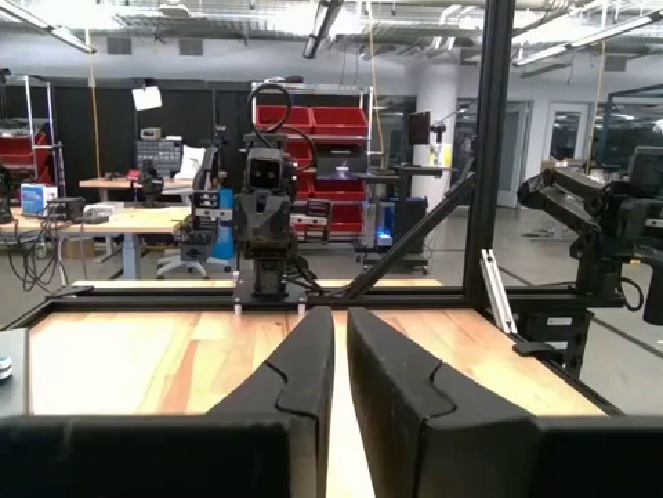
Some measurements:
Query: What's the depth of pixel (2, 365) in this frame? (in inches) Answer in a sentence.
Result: The camera is separated from pixel (2, 365) by 8.1 inches.
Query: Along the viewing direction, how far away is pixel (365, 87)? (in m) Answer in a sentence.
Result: From the lens, pixel (365, 87) is about 4.946 metres away.
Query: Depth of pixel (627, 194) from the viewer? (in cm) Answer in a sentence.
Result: Pixel (627, 194) lies at roughly 81.7 centimetres from the camera.
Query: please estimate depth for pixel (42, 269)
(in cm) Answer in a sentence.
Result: The range from the camera to pixel (42, 269) is 211.9 centimetres.
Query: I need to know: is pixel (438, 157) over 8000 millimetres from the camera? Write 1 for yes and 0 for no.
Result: 0
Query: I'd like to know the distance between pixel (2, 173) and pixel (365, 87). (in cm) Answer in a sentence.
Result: The straight-line distance between pixel (2, 173) and pixel (365, 87) is 364.5 centimetres.
